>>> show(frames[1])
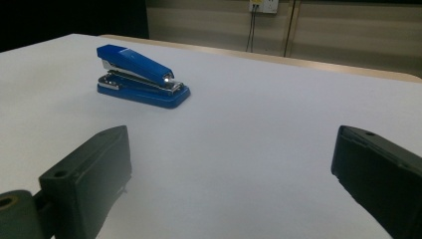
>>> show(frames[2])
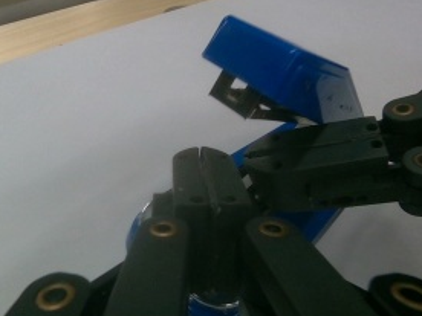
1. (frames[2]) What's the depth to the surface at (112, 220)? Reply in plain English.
Maybe 14.6 cm.
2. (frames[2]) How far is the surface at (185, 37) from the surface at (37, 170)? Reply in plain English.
Close to 16.8 cm.
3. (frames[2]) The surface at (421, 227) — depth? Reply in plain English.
Looks like 17.4 cm.
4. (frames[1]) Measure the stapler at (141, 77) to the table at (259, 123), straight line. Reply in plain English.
~16.3 cm
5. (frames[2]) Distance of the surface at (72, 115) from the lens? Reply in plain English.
Roughly 18.8 cm from the viewpoint.
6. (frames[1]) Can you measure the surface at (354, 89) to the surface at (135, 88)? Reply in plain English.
The distance is about 30.5 cm.
